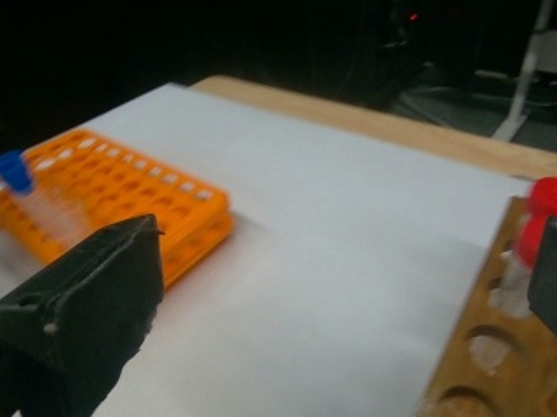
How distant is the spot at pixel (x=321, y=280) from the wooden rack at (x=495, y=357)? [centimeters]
approximately 15.3 centimeters
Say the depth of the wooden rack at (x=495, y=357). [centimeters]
approximately 14.7 centimeters
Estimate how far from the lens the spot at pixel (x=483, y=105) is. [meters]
approximately 1.700 meters
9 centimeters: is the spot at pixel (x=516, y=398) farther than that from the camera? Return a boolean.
true
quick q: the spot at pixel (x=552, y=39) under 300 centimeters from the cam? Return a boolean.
true
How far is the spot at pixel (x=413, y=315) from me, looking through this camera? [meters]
approximately 0.255 meters
